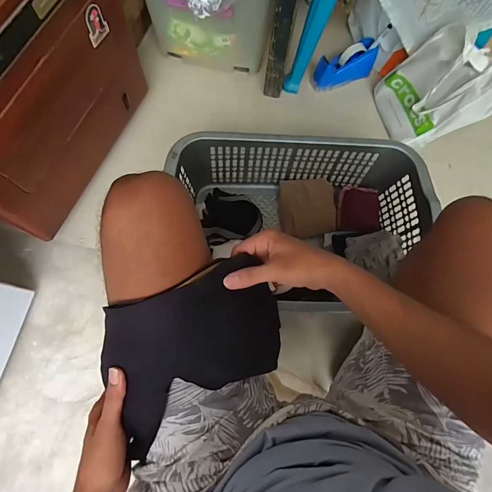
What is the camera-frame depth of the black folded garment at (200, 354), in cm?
39.3
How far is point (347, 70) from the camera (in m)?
1.006
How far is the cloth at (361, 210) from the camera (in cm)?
93.1
